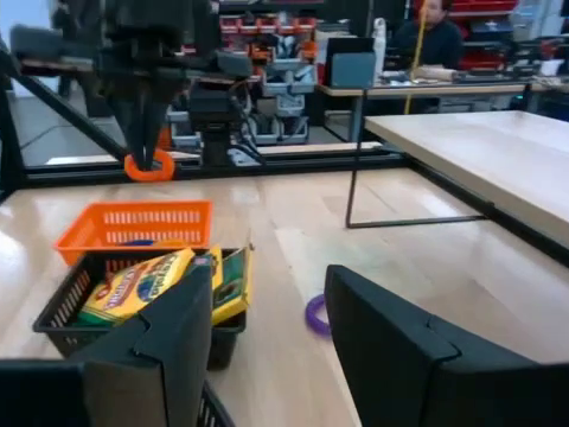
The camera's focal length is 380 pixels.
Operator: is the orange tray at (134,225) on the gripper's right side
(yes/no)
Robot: no
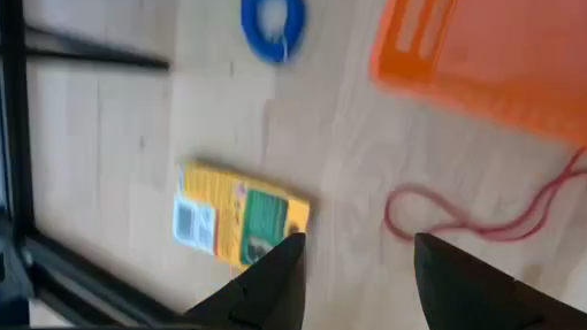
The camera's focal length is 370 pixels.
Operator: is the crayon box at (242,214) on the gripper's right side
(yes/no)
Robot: no
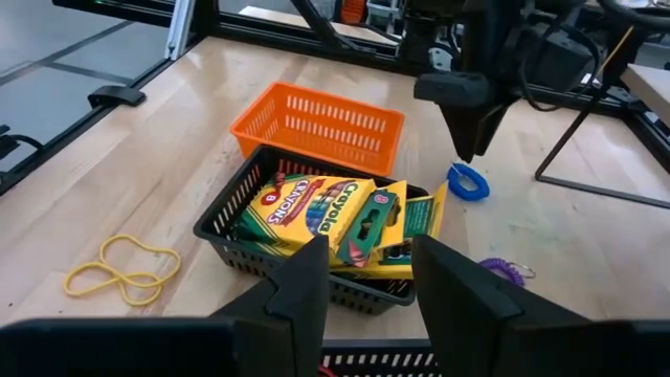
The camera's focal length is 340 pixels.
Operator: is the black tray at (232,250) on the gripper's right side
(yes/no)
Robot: no
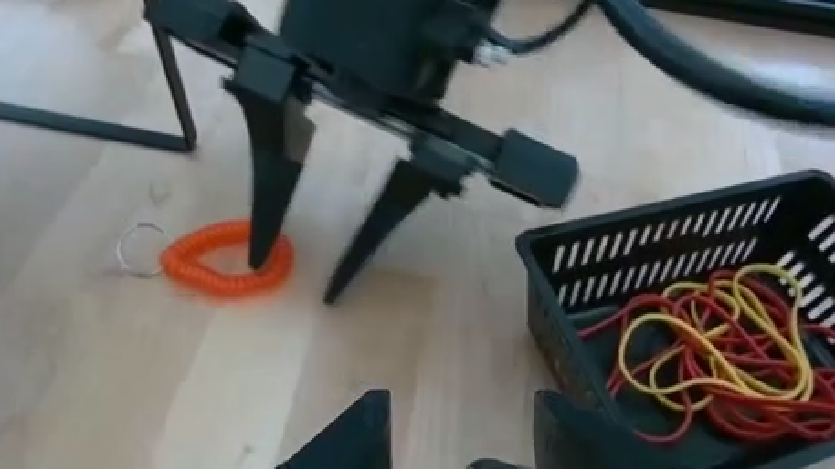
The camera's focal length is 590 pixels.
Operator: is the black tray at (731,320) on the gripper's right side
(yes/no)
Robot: yes
